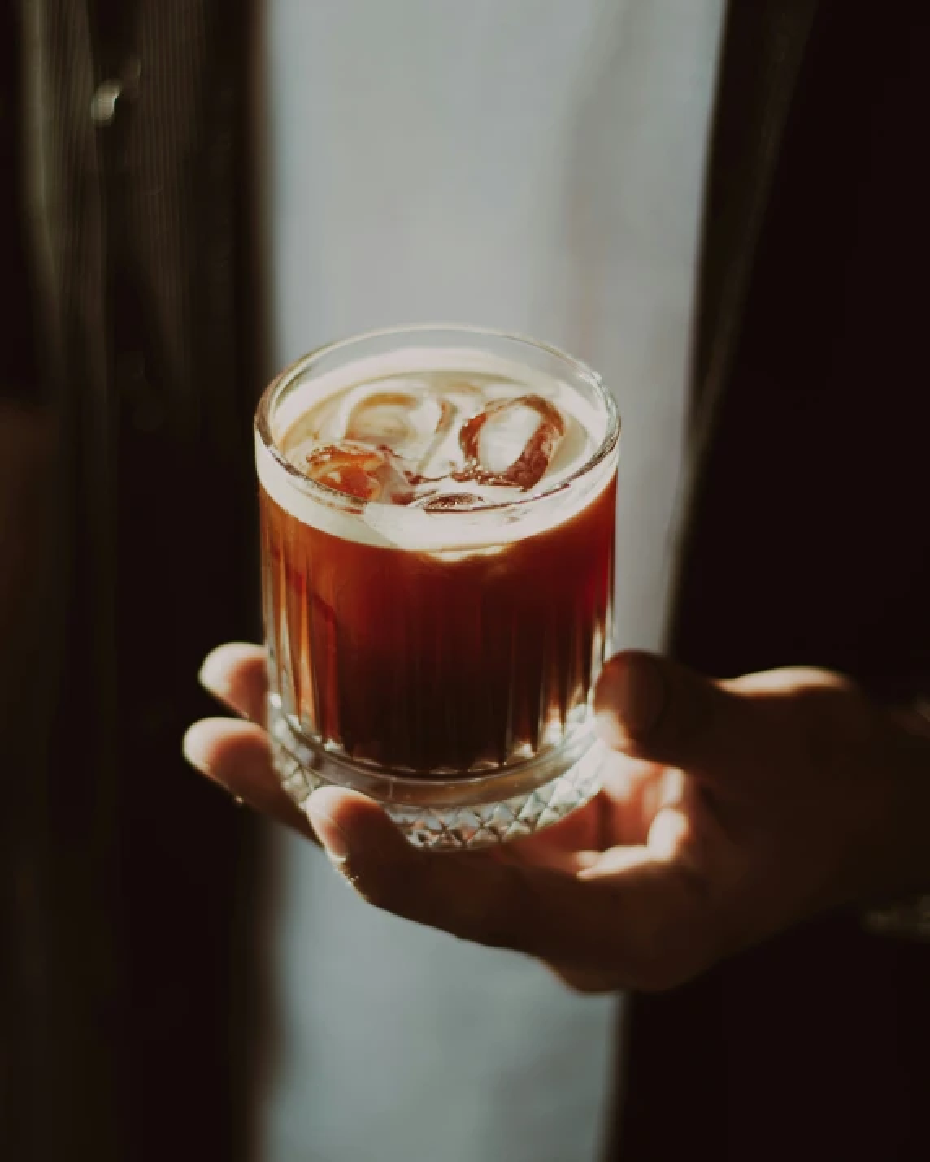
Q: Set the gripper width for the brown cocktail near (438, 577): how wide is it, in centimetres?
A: 7.9 centimetres
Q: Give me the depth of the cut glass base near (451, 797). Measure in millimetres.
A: 473 millimetres
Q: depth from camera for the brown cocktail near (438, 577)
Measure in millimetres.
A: 441 millimetres
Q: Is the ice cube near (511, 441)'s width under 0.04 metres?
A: yes
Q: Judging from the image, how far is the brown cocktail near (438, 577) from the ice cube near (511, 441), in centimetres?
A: 4.3 centimetres
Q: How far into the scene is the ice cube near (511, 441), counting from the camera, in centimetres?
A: 46.6 centimetres
